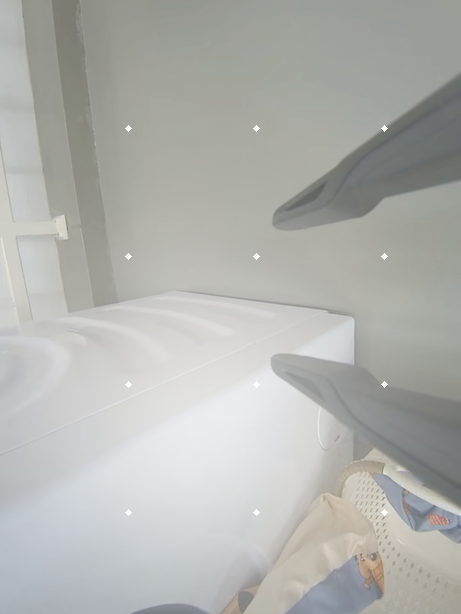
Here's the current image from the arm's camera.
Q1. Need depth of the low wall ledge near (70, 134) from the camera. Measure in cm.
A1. 86.1

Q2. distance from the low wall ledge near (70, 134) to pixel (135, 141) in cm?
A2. 23.9

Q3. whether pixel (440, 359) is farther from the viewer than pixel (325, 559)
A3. Yes.

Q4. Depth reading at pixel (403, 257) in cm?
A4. 38.7

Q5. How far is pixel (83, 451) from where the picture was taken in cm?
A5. 19.6

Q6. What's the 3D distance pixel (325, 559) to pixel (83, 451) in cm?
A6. 27.1

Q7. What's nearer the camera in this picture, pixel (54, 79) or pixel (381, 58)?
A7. pixel (381, 58)

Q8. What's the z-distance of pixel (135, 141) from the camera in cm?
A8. 75.9

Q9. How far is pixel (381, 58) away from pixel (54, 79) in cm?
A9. 88.6

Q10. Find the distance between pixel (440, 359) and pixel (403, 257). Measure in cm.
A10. 13.9

